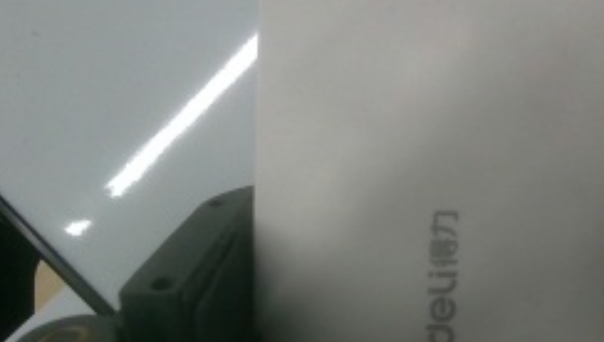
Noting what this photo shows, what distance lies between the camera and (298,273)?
8.7cm

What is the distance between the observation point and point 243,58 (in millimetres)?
114

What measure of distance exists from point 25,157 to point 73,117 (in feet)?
0.041

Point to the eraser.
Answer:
[436,199]

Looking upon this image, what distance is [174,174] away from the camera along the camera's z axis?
115 millimetres

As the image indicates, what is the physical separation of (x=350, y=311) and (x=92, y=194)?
6.2 cm

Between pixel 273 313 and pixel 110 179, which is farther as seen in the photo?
pixel 110 179

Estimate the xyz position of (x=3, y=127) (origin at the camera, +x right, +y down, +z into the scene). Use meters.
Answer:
(-0.059, -0.009, 0.119)

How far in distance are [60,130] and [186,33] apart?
0.105 feet

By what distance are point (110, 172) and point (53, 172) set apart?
11mm

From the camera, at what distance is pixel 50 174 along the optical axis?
0.118 meters

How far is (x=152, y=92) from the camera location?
115 millimetres

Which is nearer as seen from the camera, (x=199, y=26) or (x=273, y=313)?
(x=273, y=313)

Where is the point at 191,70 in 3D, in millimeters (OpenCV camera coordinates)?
(-22, -20, 115)

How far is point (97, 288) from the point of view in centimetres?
11.9

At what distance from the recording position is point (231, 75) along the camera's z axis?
0.114 metres

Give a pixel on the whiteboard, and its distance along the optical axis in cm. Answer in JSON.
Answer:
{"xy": [53, 28], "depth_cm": 11.7}

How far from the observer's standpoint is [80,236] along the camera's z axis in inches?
4.68
